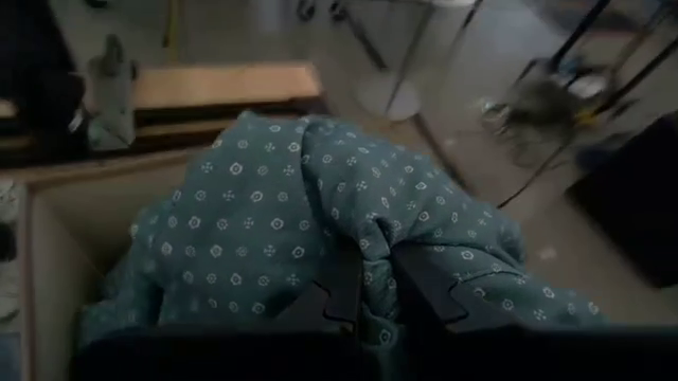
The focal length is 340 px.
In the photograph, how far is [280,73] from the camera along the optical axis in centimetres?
60.8

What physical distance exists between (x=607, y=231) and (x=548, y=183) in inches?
13.39

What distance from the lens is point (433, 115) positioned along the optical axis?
72.15 inches

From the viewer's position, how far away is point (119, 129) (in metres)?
0.45

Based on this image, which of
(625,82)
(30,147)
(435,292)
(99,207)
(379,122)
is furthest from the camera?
(625,82)

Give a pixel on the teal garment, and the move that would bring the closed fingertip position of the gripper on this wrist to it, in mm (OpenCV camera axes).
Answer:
(378, 246), offset (-1, -4, -15)

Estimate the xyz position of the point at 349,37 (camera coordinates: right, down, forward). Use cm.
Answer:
(3.8, -95.4, 210.3)

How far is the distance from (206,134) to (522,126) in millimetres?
1937

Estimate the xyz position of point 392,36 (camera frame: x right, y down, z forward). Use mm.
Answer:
(324, -1017, 2226)

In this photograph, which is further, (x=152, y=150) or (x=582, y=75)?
(x=582, y=75)

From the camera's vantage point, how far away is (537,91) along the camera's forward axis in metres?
2.24

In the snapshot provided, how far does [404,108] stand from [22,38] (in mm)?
1597

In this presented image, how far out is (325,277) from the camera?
2.95 inches

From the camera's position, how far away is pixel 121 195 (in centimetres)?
26.6

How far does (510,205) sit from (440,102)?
70.3 cm

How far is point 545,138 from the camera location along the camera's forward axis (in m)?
1.95

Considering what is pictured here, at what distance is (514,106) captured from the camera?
207.5cm

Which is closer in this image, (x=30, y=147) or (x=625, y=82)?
(x=30, y=147)
